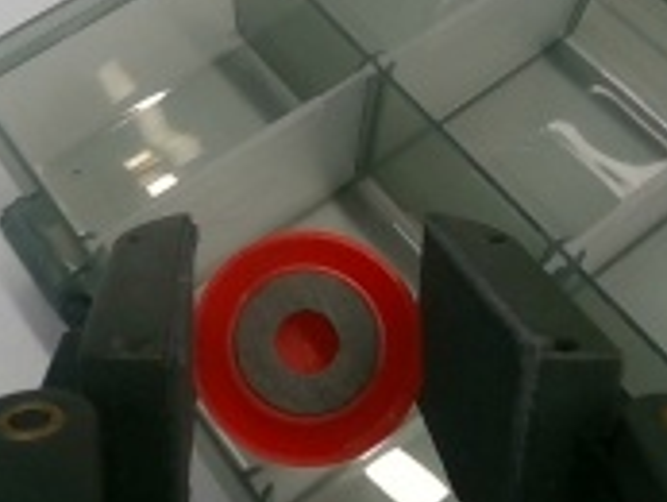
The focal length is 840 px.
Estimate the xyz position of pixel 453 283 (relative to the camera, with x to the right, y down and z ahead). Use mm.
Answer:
(12, 3, 88)

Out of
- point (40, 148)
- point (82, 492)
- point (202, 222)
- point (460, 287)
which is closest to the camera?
point (82, 492)

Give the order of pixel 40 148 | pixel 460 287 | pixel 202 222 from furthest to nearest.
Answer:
pixel 40 148, pixel 202 222, pixel 460 287

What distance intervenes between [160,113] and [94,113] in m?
0.016

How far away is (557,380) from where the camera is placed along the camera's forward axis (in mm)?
73

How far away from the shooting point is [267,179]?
16.2 centimetres

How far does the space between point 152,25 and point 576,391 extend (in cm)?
13.5

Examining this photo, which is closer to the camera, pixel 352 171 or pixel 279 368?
pixel 279 368

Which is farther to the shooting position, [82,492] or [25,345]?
[25,345]

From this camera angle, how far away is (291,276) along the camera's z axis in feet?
0.291

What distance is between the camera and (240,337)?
0.087 metres

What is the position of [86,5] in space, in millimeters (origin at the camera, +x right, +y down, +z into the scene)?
(-49, -49, 161)

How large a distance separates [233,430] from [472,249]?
0.102ft

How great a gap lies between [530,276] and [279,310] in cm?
2.5

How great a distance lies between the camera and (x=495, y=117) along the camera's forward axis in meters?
0.200

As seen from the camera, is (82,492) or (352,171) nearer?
(82,492)

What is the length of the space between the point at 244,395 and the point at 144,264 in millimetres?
18

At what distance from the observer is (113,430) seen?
0.071 m

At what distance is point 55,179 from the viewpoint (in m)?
0.188

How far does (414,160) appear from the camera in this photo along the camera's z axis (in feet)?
0.547

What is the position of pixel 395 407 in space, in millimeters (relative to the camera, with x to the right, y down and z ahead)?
(6, 16, 88)

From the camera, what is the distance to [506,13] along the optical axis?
0.174 metres
